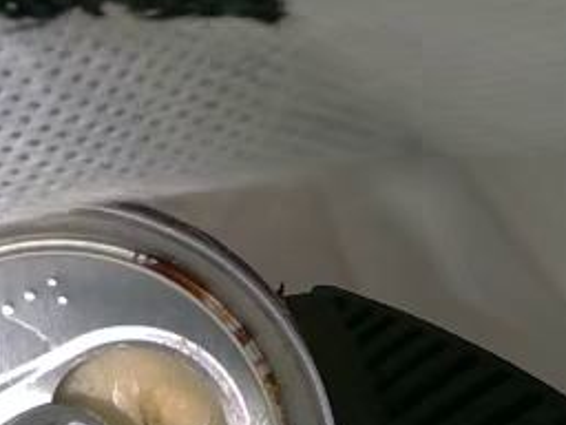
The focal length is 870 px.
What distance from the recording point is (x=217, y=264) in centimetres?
8.5

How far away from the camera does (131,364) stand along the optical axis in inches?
3.23

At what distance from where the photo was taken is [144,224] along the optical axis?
0.277ft

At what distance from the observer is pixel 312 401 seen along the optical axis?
85mm

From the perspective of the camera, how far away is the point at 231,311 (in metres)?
0.085

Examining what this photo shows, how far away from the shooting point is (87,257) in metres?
0.083
